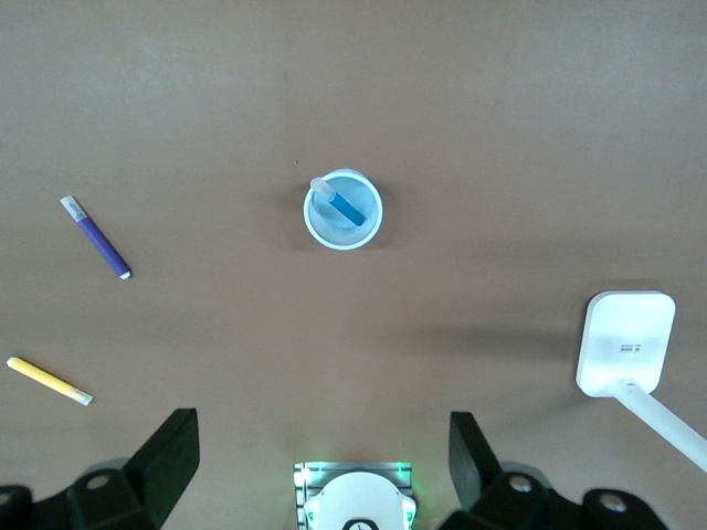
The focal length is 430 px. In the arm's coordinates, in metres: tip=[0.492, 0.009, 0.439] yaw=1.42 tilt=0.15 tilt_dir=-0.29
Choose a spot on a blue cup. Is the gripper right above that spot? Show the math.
Blue cup: pixel (344, 211)
Going straight down, the gripper lands at: (350, 231)
Offset right in the image ≈ -0.008 m
Offset up in the image ≈ 0.026 m
Image right, in the arm's axes = (cos(yaw), sin(yaw)) = (cos(1.42), sin(1.42)) = (0.150, 0.989)
Image up, in the arm's axes = (-sin(yaw), cos(yaw)) = (-0.989, 0.150)
Move = offset right × image right + offset up × image up = -0.008 × (0.150, 0.989) + 0.026 × (-0.989, 0.150) = (-0.027, -0.004) m
New position = tip + move = (0.492, 0.009) + (-0.027, -0.004) = (0.465, 0.005) m
Length of the move = √((-0.027)² + (-0.004)²) = 0.027 m
Lined up (within 0.02 m)? 0.027 ≥ 0.02, so no
